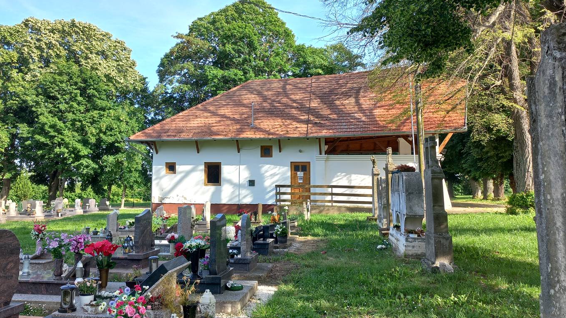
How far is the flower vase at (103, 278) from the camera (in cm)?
690.2
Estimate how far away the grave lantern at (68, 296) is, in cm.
525.8
